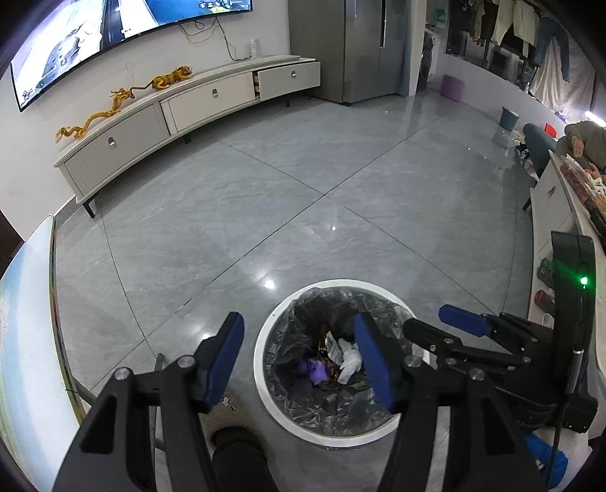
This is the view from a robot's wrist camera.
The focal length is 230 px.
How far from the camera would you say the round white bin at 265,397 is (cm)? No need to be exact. Roughly 25cm.
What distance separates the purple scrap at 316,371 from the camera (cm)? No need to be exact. 35cm or so.
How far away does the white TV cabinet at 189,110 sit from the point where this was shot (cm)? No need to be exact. Roughly 100cm.
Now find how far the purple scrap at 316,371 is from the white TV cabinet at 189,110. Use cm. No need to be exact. Best guess: 134cm.
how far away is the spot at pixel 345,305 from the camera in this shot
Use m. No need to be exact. Looks like 0.33m.
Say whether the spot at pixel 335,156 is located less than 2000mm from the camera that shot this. yes
